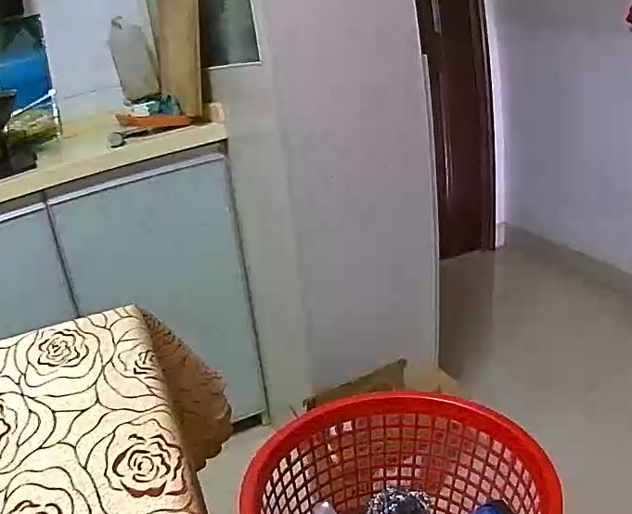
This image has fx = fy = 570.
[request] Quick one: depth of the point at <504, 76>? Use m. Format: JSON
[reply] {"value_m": 2.242}
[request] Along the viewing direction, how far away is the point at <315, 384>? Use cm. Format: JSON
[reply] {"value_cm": 113.7}
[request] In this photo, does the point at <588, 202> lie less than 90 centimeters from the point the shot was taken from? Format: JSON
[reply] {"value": false}
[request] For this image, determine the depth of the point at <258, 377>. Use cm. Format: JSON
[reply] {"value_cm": 139.2}
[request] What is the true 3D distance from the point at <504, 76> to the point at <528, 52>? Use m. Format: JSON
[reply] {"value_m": 0.184}
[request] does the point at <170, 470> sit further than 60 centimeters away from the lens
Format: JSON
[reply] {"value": false}
